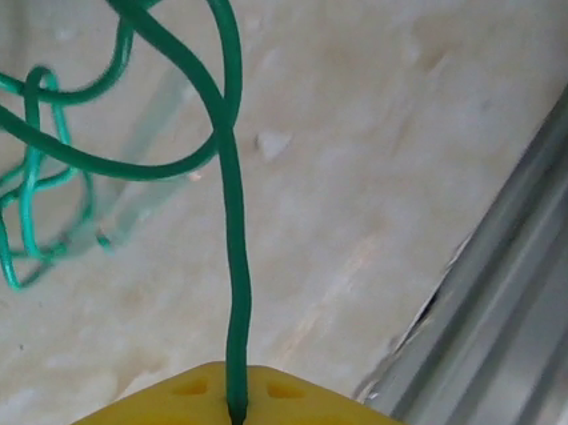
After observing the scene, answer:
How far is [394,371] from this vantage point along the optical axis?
0.768 ft

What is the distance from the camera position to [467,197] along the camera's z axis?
0.859ft

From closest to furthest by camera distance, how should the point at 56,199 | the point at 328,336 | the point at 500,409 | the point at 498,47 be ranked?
the point at 56,199
the point at 328,336
the point at 500,409
the point at 498,47

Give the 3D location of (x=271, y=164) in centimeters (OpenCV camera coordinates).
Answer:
(-0.6, -2.1, 22.8)

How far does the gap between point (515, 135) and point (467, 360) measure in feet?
0.382

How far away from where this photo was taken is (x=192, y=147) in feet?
0.710

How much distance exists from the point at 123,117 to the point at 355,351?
0.452ft

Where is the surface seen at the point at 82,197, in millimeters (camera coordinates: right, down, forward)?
(-78, -6, 197)

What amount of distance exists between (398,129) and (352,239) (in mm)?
59

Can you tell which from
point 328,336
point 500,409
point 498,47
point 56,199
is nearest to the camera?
point 56,199

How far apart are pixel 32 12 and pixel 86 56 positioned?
0.090ft

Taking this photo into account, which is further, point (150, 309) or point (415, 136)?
point (415, 136)

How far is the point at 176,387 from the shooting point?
0.081 meters

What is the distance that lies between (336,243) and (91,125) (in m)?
0.114

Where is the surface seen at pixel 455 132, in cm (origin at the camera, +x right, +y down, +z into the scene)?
(8.3, -3.9, 26.5)

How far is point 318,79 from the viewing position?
0.242m

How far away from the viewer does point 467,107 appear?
0.270m

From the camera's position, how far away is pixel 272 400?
0.077 meters

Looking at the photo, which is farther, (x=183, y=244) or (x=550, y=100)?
(x=550, y=100)

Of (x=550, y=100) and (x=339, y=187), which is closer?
(x=339, y=187)

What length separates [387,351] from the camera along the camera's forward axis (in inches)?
9.21

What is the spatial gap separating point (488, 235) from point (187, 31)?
0.561 feet

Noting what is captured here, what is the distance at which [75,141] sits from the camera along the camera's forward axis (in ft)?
0.654
